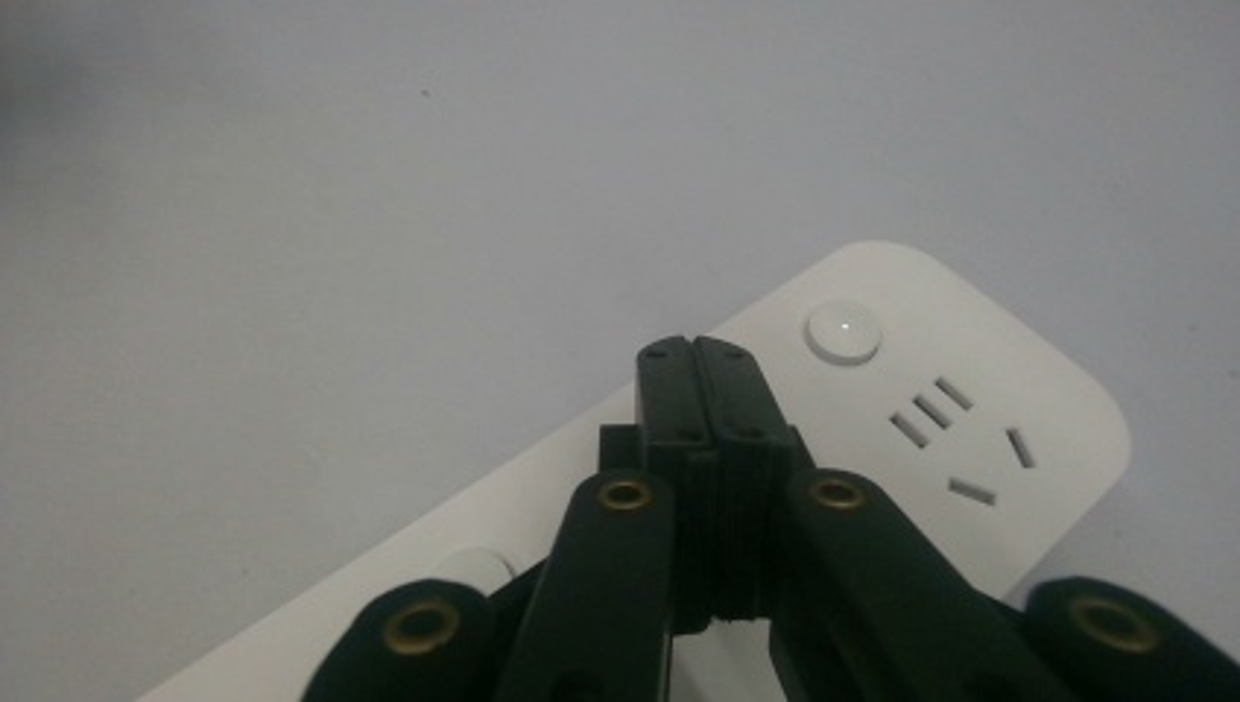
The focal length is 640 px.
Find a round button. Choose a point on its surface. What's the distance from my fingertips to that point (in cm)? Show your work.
Where the fingertips would meet: pixel (669, 387), depth ≈ 11.2 cm
Round button: pixel (846, 329), depth ≈ 12.5 cm
Ahead = object depth - fingertip depth = 12.5 - 11.2 = 1.3 cm
Right of the fingertips ≈ 3.6 cm
Down from the fingertips ≈ -1.1 cm
Total distance = √(ahead² + right² + down²) = √(1.3² + 3.6² + (-1.1)²) = 4.0 cm
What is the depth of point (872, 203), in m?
0.193
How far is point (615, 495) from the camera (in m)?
0.072
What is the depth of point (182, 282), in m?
0.180
